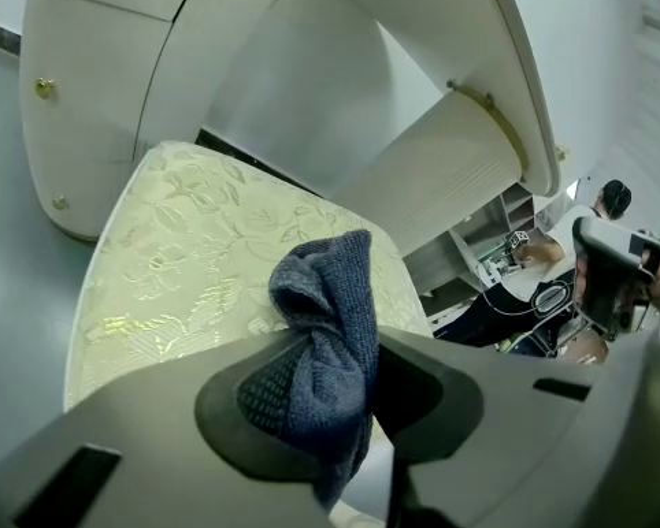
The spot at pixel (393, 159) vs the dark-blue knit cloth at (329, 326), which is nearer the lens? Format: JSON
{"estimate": "dark-blue knit cloth at (329, 326)"}

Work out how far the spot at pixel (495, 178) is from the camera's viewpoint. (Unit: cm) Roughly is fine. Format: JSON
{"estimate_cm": 35}

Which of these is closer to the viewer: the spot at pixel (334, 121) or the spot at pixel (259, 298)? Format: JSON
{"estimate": "spot at pixel (259, 298)"}

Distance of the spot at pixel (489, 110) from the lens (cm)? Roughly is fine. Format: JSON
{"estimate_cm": 28}

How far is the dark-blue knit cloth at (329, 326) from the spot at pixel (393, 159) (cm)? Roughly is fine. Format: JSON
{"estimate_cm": 48}

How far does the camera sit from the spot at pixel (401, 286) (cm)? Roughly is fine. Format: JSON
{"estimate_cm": 26}

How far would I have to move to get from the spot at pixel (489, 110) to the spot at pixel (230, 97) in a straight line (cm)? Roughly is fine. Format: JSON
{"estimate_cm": 76}

